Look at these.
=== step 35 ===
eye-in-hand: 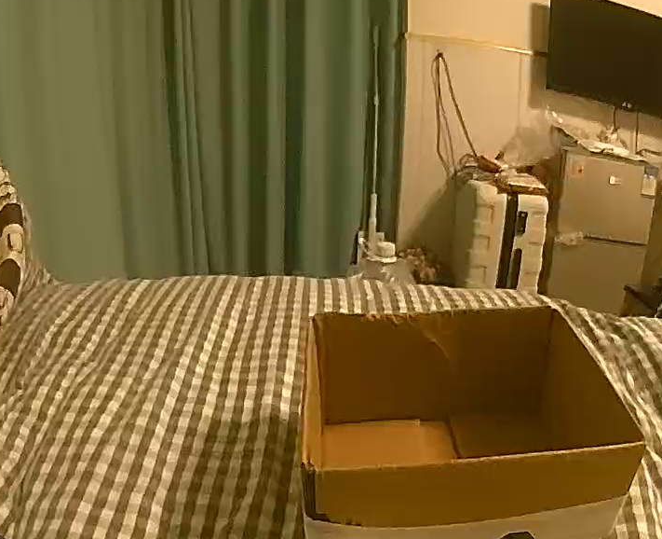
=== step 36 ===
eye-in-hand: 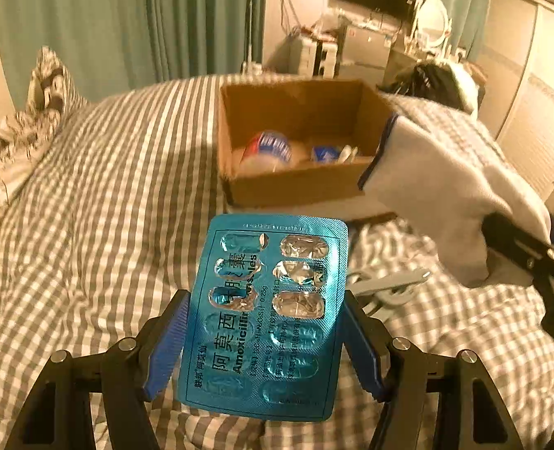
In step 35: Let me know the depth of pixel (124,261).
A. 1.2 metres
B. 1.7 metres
B
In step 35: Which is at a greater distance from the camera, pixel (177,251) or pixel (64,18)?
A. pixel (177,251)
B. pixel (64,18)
A
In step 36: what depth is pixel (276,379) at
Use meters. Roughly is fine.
0.1 metres.
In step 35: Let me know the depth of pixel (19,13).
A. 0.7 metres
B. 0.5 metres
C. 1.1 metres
C
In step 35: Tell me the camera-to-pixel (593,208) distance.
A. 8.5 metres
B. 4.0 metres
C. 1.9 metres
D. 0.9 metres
C
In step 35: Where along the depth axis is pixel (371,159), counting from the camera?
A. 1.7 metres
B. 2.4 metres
B
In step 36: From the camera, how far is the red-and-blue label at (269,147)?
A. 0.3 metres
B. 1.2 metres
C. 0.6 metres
A
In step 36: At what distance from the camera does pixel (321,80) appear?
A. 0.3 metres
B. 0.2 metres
A
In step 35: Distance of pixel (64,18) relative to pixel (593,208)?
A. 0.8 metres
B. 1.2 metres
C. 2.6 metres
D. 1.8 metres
D
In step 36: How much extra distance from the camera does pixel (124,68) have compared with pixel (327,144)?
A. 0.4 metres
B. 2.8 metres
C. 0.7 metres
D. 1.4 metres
C
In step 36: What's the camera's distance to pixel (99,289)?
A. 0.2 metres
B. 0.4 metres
A
